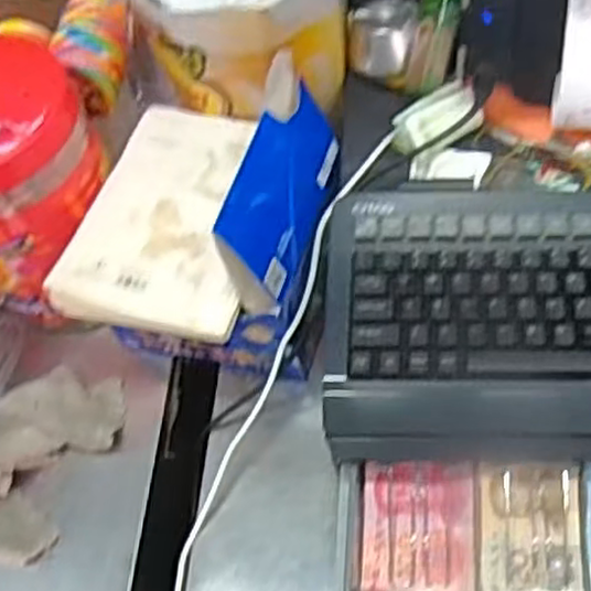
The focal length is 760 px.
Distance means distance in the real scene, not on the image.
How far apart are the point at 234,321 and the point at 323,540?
179mm

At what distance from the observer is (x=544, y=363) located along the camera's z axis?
18.73 inches

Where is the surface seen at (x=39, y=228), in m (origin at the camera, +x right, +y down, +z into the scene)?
(-0.193, -0.048, 0.619)

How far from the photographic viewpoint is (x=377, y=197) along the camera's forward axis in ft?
1.826

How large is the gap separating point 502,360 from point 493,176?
0.552 ft

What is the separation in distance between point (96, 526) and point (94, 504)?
19 millimetres

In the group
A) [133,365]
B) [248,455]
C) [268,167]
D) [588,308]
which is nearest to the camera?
[588,308]

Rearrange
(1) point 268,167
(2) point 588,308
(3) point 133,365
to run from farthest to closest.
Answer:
(3) point 133,365, (1) point 268,167, (2) point 588,308

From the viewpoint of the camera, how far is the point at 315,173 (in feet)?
2.019

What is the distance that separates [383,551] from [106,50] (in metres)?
0.473

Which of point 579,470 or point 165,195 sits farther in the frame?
point 165,195

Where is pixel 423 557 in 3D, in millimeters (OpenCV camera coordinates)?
(88, 180, 499)

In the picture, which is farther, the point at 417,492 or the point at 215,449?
the point at 215,449

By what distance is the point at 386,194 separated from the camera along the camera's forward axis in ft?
1.835

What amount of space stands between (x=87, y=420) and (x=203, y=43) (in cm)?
30.7

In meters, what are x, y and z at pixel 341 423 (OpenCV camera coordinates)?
(0.031, 0.086, 0.502)

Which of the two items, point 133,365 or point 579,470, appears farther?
point 133,365

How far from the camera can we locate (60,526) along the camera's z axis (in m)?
0.612

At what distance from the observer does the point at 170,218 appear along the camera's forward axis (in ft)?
2.007

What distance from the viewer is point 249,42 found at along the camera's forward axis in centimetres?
59.0

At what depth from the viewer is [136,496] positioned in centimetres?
61.3

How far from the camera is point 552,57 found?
20.82 inches

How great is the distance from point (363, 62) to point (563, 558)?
1.390 feet
